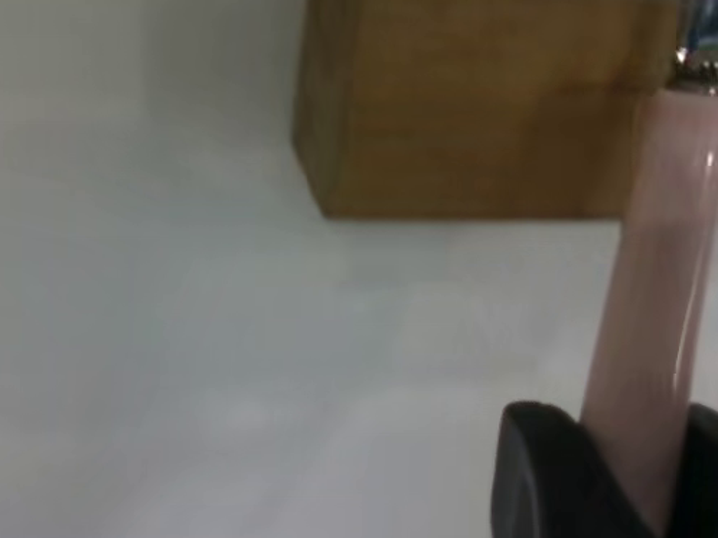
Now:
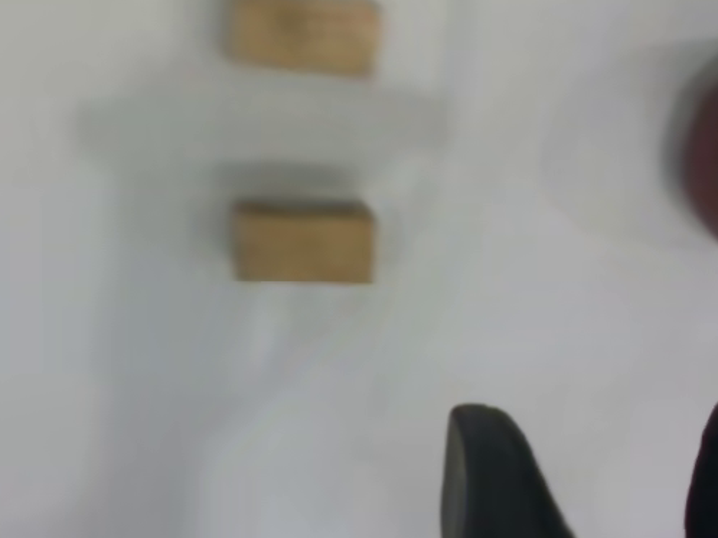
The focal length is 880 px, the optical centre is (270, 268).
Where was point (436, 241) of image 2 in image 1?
out of view
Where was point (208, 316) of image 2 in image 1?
[234, 276]
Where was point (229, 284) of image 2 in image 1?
[293, 196]
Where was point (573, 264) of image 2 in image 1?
out of view
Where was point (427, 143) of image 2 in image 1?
out of view
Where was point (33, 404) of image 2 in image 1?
out of view
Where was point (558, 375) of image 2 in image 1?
out of view
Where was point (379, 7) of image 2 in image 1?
out of view
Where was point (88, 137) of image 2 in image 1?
out of view
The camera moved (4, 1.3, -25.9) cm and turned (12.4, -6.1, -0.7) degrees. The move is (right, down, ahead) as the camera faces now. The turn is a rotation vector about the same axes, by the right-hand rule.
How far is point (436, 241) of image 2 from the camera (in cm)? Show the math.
Match in image 1: out of view, so can't triangulate
Depth ≈ 41.0 cm
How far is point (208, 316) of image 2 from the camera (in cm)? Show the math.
Match in image 1: (234, 276)
Lens distortion: small
Corrected for the turn = (234, 276) rotated by (-12.4, 6.1, 0.7) degrees = (327, 470)
Parallax in y = 470 - 316 = 154 px
Pixels from centre = 470 - 268 = 202 px
Depth = (focal length · move down - pixels from centre · move ahead) / parallax = (880 · 1.3 - 202 · (-25.9)) / 154 = (1144 - (-5231.8)) / 154 = 6375.8 / 154 = 41.4 cm
